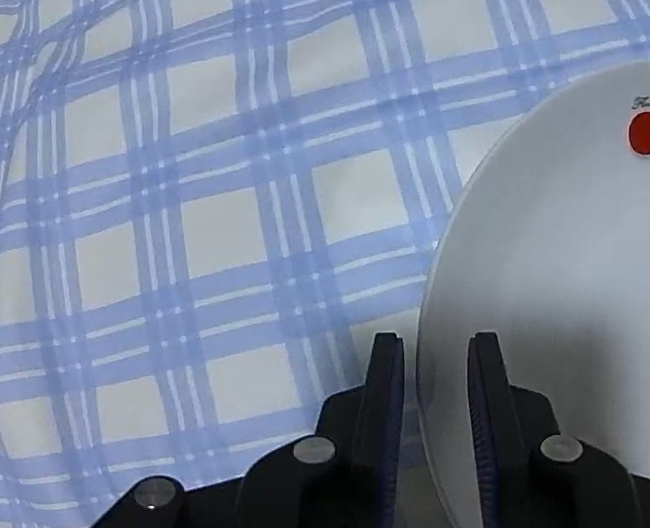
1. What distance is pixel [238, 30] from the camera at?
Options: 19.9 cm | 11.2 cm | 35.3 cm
19.9 cm
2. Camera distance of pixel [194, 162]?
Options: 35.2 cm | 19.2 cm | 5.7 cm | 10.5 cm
19.2 cm
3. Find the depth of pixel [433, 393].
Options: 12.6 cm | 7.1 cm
12.6 cm
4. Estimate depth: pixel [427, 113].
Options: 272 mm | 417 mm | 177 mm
177 mm
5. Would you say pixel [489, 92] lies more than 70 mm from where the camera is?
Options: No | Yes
Yes
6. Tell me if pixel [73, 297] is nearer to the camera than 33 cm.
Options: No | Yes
Yes
